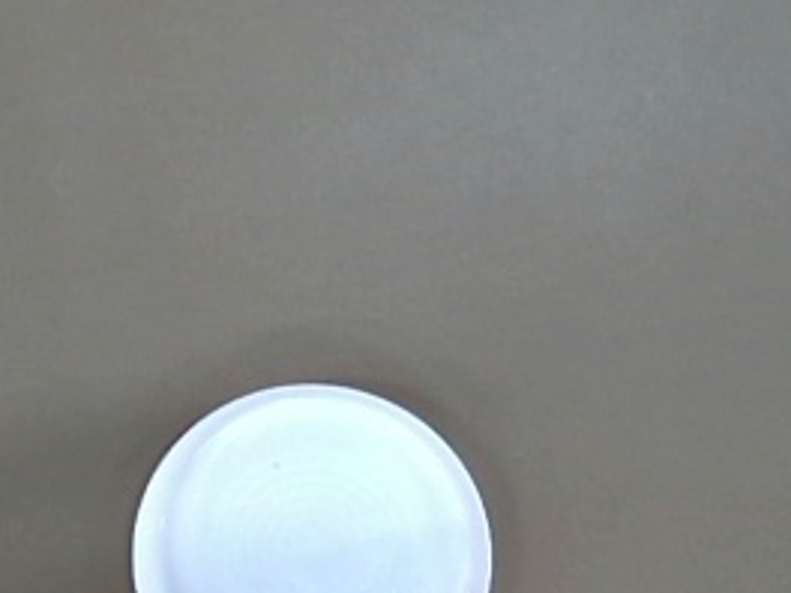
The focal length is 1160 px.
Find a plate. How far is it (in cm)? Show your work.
Location: (313, 510)
Opposite edges: (133, 558), (489, 558)
Apparent size = 489 - 133 = 356 px
Physical size ≈ 18.4 cm
Depth = focal length × physical size / apparent size = 1160 × 18.4 / 356 = 60.0 cm
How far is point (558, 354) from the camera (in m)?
0.597
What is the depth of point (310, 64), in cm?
57.6
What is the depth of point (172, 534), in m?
0.608
